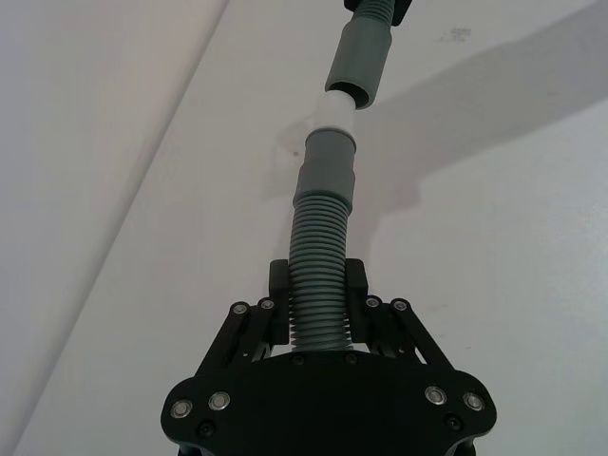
> Give me the range from the camera to the spot at [426, 85]. Give it in inches. Roughly is fine.
The depth of the spot at [426, 85] is 14 inches.
> In this image, which is closer: the spot at [79, 375] or the spot at [391, 412]?
Between the spot at [79, 375] and the spot at [391, 412], the one more in the foreground is the spot at [391, 412].
> Let me know the depth of the spot at [159, 392]. Give it in inches. Roughly is fine.
From the viewpoint of this photo, the spot at [159, 392] is 10 inches away.
> Depth of the spot at [393, 437] from the viewer, in inches? Roughly is fine.
Seen from the camera, the spot at [393, 437] lies at a depth of 4 inches.
